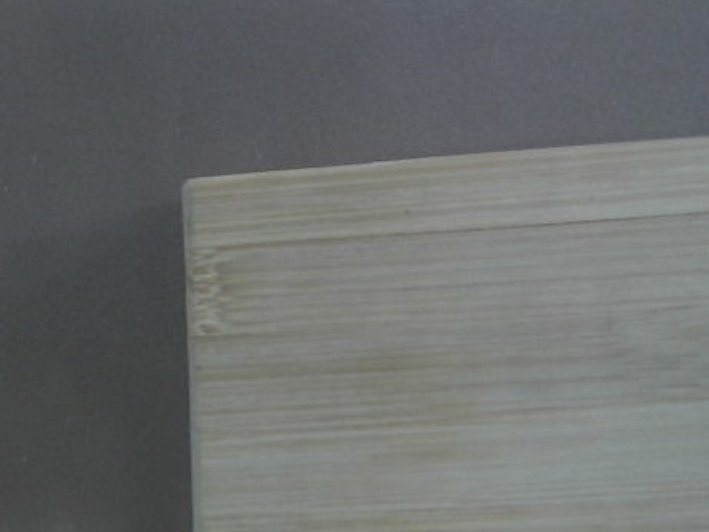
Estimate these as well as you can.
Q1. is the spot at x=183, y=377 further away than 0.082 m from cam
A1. Yes

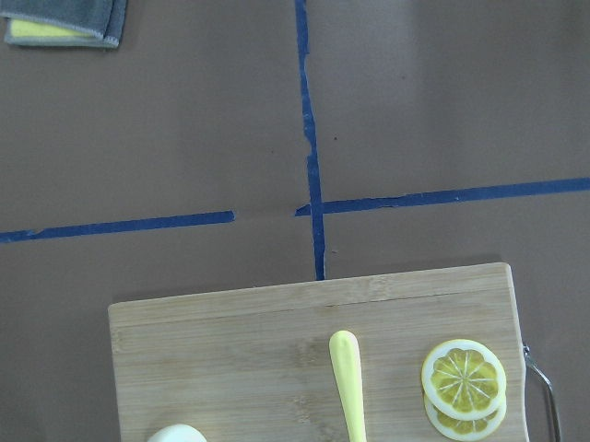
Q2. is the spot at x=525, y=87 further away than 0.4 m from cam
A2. No

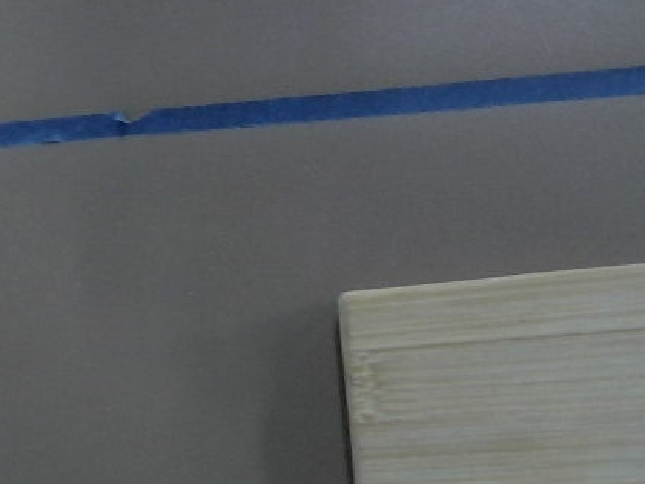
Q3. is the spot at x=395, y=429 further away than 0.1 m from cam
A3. Yes

